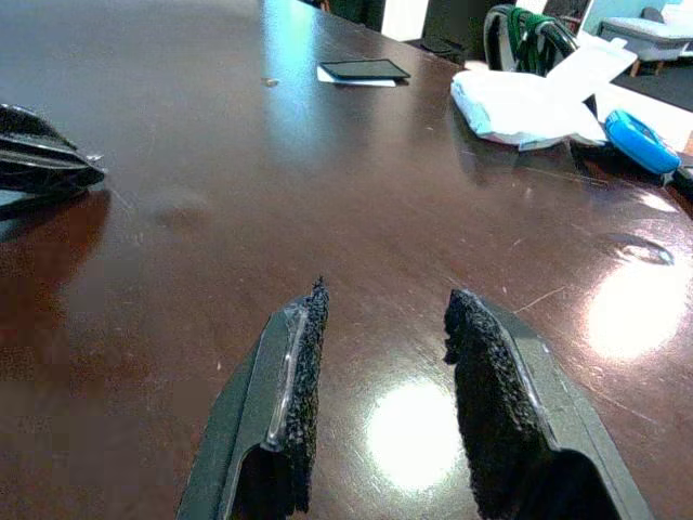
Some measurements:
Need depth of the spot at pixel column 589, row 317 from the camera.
Looks like 21.4 cm.
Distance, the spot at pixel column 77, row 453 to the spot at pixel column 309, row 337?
~10.6 cm
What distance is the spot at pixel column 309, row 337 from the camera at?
The depth is 9.1 cm.
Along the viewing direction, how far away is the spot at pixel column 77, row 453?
Roughly 14.3 cm from the viewpoint.
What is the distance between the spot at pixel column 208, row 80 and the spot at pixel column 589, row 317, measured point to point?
Just about 37.1 cm.
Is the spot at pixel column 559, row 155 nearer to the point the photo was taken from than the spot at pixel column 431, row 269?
no
